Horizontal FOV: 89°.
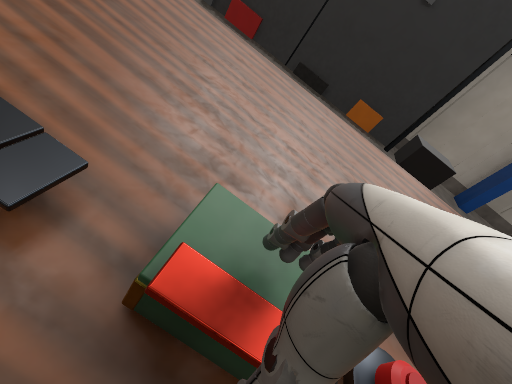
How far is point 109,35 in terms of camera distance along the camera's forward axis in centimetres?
44.2

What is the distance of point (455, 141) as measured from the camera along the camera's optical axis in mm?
4318

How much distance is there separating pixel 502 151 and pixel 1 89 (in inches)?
228.03

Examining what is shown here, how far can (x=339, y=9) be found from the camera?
11.114 ft

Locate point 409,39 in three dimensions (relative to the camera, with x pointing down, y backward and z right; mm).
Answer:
(-1954, -3327, 1967)

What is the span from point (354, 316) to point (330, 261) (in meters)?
0.017

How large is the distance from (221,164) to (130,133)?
127 mm

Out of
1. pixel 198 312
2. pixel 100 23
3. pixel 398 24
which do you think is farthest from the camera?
pixel 398 24

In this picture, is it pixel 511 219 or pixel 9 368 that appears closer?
pixel 9 368

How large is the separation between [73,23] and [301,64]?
12.807 feet

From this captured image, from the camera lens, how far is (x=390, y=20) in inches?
129.34

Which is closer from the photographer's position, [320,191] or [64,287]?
[64,287]

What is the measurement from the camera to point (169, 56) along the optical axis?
50.7 centimetres

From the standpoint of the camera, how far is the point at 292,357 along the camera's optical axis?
3.55 inches

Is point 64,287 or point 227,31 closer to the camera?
point 64,287

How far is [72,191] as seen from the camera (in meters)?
0.248

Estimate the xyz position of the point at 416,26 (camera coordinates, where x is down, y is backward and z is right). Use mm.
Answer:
(-2063, -3237, 2001)

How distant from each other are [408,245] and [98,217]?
26.0 cm

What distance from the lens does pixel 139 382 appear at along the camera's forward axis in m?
0.189

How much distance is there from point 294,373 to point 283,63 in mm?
4377

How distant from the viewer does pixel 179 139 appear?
1.226 feet

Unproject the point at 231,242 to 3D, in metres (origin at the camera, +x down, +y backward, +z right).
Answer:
(0.045, -0.231, -0.022)

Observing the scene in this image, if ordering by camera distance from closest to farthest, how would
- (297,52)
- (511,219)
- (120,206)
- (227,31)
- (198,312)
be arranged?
(198,312) → (120,206) → (227,31) → (297,52) → (511,219)
